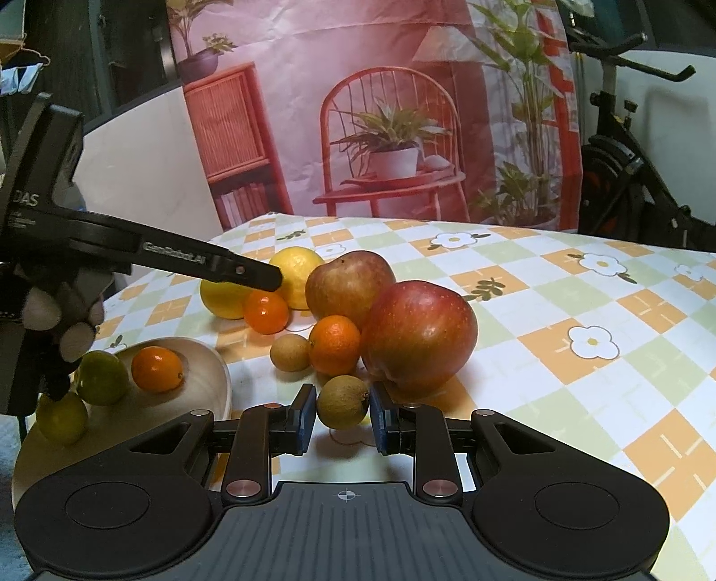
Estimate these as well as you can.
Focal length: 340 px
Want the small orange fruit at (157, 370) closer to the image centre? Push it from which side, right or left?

left

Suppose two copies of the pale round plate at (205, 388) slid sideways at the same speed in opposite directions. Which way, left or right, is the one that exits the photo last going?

right

